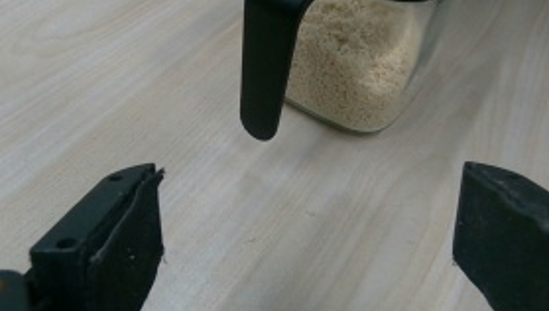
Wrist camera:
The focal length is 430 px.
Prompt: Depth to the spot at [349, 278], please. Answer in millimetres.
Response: 147mm.

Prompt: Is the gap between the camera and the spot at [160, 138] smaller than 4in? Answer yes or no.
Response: No.

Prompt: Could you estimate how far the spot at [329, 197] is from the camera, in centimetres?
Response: 16.6cm.

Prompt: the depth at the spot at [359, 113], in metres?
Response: 0.175m.

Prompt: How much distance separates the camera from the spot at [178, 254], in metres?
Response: 0.149m.

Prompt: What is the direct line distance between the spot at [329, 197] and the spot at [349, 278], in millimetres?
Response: 33mm.

